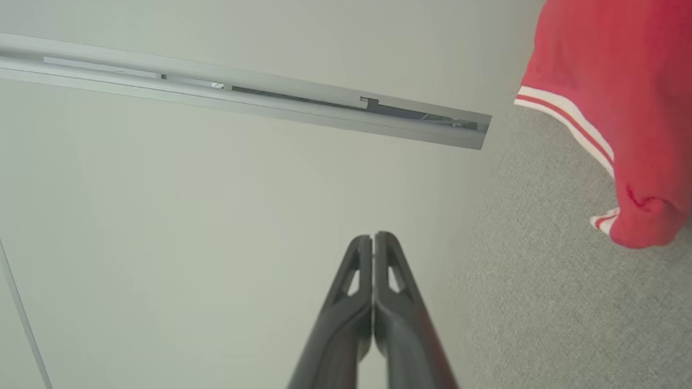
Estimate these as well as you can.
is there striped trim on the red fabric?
yes, white with red stripes

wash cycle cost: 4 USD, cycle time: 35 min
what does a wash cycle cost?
A wash cycle costs 4 USD.

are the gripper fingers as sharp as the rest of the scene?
no, they're blurrier, especially toward the bottom

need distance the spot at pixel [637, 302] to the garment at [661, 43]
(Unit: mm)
From the spot at pixel [637, 302] to the garment at [661, 43] it is 119 mm.

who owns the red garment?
can't tell from the photo

